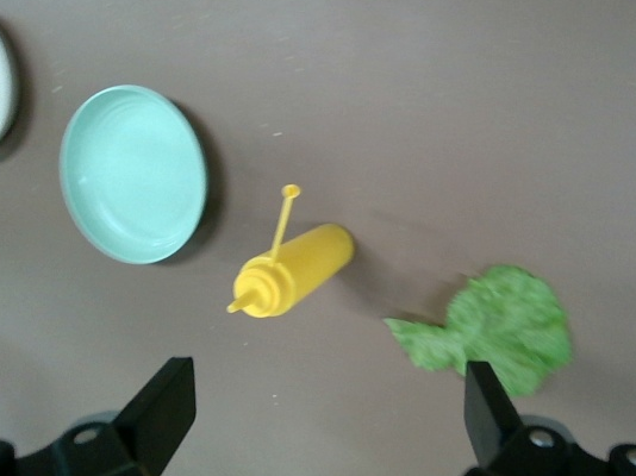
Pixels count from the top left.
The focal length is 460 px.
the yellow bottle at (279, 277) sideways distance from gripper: left 5.1 centimetres
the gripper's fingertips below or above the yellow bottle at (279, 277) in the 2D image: below
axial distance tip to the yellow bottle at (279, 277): 17.5 centimetres
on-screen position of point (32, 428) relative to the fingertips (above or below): below
